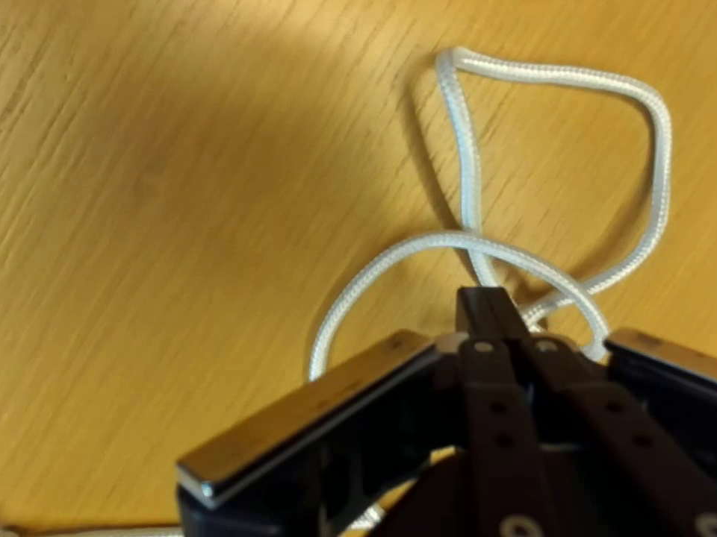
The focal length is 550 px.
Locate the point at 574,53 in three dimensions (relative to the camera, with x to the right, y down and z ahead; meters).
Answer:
(0.078, -0.077, 0.192)

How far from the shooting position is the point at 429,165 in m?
0.194

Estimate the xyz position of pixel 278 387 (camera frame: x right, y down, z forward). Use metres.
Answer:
(-0.029, 0.044, 0.205)

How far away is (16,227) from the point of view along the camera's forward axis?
0.179m

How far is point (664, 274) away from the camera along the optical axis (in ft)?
0.724

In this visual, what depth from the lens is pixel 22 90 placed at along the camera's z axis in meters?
0.170

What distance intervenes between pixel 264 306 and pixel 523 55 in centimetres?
12.7

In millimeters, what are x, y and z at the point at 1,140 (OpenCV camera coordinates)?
(-107, -39, 172)

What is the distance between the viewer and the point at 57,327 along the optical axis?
188mm

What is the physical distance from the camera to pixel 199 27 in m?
0.172

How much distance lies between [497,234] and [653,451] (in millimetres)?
131

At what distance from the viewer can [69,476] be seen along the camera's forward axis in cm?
20.2

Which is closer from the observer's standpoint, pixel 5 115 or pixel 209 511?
pixel 209 511

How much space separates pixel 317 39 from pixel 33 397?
15.3 centimetres

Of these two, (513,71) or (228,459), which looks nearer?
(228,459)

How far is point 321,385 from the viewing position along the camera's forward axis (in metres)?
0.110

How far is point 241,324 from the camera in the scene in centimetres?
19.7

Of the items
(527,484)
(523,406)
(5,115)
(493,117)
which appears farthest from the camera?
(493,117)

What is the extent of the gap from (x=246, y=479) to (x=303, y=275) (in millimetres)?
115

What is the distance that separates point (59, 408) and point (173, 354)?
0.042 meters

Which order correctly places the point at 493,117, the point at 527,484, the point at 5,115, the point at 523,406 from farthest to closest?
the point at 493,117
the point at 5,115
the point at 523,406
the point at 527,484

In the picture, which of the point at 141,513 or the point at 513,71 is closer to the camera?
the point at 513,71

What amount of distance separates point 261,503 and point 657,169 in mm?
193
